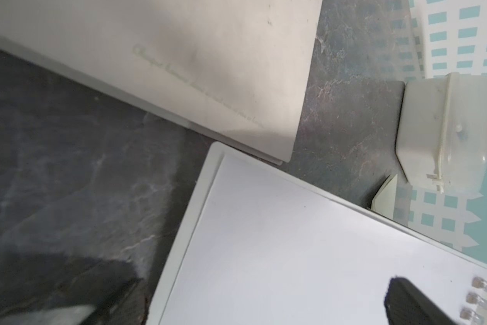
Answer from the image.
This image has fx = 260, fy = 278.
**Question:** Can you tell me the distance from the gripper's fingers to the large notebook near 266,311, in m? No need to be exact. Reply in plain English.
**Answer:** Straight-line range from the fingertips to the large notebook near 266,311: 0.07 meters.

